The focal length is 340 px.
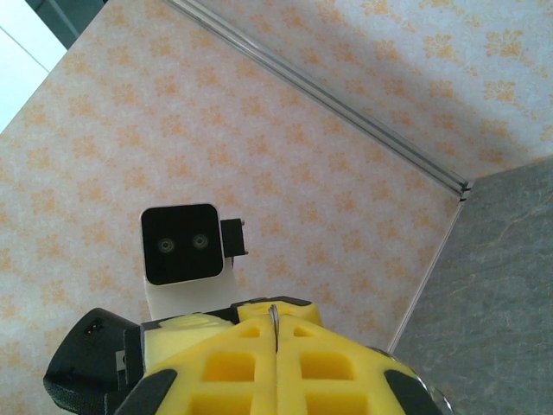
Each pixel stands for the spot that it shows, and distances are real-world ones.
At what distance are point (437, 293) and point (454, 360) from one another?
0.498ft

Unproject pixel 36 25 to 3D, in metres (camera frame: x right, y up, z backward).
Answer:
(-1.531, 1.127, -2.108)

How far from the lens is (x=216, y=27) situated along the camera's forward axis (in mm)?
776

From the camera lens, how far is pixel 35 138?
70.8 cm

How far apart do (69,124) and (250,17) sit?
0.45 m

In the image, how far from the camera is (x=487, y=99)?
0.57 meters

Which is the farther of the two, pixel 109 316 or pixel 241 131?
pixel 241 131

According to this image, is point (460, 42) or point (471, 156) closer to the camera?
point (460, 42)

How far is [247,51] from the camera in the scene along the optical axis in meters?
0.79

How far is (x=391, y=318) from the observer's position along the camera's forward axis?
2.584 ft

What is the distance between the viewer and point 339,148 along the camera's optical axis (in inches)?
32.00

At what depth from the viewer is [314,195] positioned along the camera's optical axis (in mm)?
791

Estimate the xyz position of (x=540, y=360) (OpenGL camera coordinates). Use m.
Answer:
(0.319, -0.191, -0.411)

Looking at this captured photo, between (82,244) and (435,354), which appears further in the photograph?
(82,244)

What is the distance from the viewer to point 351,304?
0.78m

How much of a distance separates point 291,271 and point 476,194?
0.44 metres

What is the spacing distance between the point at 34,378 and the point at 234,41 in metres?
0.82
